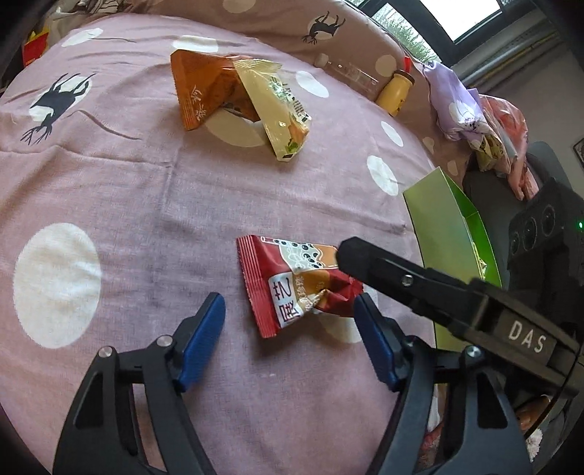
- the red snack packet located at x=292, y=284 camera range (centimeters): 13
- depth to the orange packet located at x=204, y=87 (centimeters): 14
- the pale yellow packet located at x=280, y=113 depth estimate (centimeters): 17
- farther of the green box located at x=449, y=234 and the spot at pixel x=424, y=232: spot at pixel x=424, y=232
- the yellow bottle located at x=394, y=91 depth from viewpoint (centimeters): 45
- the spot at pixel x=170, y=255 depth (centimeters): 11
